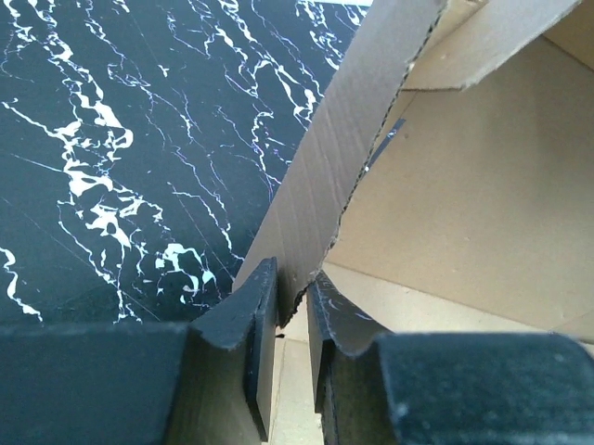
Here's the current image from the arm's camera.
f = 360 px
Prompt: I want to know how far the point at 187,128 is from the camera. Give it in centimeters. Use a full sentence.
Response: From the viewpoint of this photo, the point at 187,128 is 32 centimeters away.

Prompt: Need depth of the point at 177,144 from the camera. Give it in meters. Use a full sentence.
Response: The estimated depth of the point at 177,144 from the camera is 0.31 meters.

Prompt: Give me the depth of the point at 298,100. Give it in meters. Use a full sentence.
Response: The distance from the camera to the point at 298,100 is 0.41 meters.

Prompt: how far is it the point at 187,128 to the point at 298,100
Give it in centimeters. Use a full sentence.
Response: In the real scene, the point at 187,128 and the point at 298,100 are separated by 14 centimeters, point to point.

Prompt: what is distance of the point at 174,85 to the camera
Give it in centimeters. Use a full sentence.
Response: The estimated depth of the point at 174,85 from the camera is 34 centimeters.

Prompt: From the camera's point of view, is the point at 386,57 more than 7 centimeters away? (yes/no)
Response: yes

